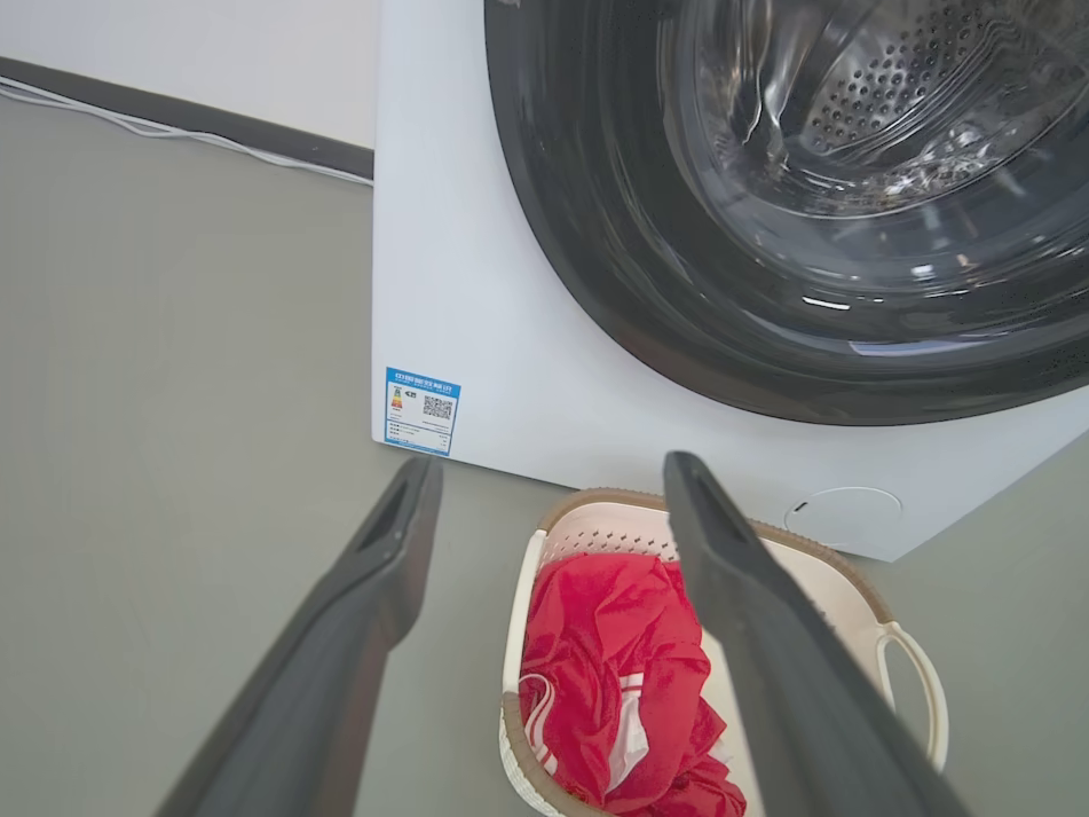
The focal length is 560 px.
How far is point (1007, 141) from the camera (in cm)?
36.5
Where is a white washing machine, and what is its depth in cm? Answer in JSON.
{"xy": [814, 236], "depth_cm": 40.4}
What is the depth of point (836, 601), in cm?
47.5
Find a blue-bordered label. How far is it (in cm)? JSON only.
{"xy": [421, 400], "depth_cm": 55.7}
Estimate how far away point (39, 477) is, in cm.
48.4
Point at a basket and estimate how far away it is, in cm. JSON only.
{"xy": [605, 520], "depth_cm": 47.8}
